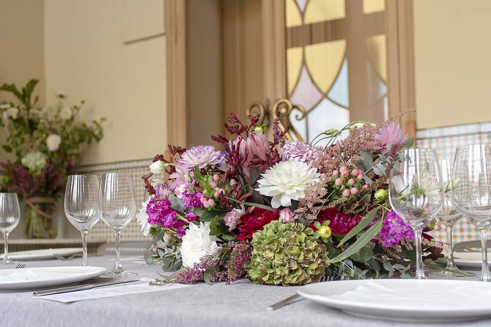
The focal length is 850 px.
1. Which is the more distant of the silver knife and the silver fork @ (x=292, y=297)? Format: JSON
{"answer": "silver knife"}
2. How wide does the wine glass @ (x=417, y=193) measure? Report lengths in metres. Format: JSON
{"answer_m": 0.08}
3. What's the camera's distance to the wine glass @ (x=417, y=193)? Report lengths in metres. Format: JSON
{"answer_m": 1.22}
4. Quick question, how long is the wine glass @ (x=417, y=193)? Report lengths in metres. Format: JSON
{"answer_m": 0.19}
